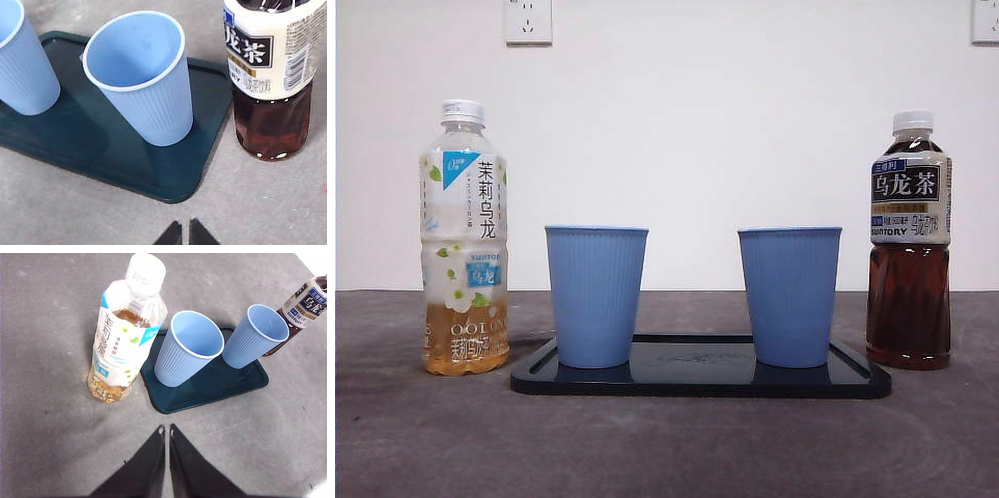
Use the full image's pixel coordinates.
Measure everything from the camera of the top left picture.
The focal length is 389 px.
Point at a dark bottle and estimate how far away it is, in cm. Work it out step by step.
Pixel: (274, 45)
Edge pixels: (226, 47), (318, 47)
Size in the image = 318 - 226 = 92 px
Actual size ≈ 5.8 cm
Depth = focal length × actual size / size in the image = 389 × 5.8 / 92 = 24.5 cm
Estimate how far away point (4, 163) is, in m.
0.411
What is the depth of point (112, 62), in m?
0.347
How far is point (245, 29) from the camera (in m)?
0.226
